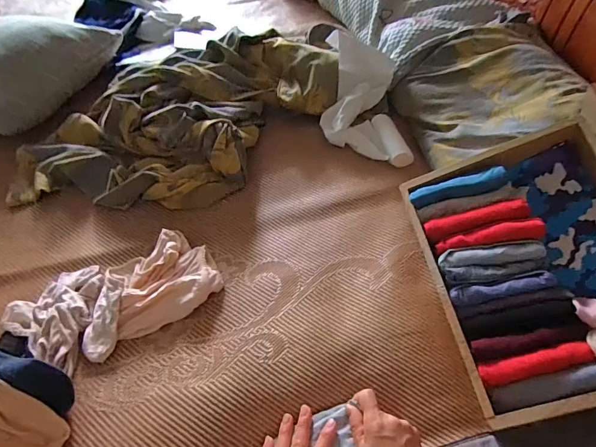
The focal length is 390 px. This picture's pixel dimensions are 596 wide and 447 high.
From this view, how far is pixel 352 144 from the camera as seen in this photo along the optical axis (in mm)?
820

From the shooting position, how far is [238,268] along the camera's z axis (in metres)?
0.666

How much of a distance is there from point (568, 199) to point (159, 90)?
2.680ft

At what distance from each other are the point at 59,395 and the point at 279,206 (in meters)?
0.438

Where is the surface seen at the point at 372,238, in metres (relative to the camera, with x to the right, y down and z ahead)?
(0.135, 0.026, 0.684)

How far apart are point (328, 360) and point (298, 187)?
350 mm

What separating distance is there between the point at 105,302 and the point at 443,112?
2.343 feet

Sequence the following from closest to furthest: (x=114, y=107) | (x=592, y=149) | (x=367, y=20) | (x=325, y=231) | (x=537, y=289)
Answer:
(x=537, y=289), (x=592, y=149), (x=325, y=231), (x=114, y=107), (x=367, y=20)

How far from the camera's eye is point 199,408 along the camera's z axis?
52.6 centimetres

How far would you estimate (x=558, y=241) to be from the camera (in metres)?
0.566

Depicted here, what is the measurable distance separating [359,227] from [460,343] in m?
0.278

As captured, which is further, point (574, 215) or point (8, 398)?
point (574, 215)

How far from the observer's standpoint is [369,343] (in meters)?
0.561

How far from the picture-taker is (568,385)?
42.9 centimetres

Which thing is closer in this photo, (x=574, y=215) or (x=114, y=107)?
(x=574, y=215)

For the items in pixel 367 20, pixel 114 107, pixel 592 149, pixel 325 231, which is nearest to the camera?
pixel 592 149

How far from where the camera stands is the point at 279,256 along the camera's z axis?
0.679 meters

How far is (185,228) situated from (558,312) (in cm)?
60.5

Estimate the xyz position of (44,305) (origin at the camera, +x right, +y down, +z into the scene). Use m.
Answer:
(-0.378, 0.122, 0.606)

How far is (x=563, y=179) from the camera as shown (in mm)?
590

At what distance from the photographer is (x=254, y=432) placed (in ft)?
1.669

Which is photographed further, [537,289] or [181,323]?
[181,323]

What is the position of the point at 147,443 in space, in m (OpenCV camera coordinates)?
(-0.190, 0.279, 0.506)
